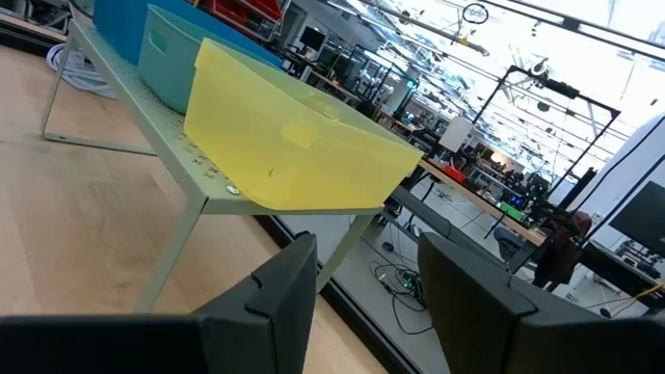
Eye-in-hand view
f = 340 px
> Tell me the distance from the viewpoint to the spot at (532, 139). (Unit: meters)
2.930
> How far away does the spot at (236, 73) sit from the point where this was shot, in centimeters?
20.1
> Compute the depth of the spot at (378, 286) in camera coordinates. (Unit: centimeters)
230.1
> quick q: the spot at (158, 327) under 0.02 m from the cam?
No.
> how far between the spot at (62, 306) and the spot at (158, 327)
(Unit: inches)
10.4
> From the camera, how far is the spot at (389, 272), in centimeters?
257.8
